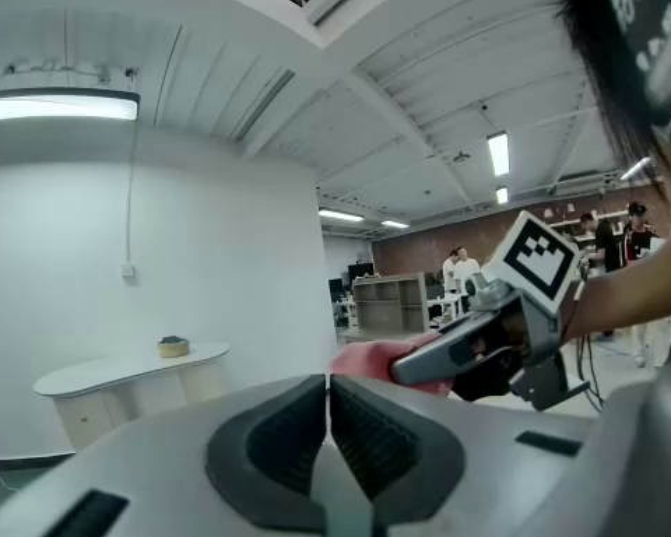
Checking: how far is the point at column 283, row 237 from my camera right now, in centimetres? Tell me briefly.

Close to 214 centimeters.

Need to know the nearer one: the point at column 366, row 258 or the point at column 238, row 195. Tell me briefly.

The point at column 238, row 195 is closer.

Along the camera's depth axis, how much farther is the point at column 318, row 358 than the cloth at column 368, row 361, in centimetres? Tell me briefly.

About 211 centimeters further away.

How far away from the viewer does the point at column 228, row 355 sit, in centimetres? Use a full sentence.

The camera is 158 centimeters from the point at column 228, row 355.

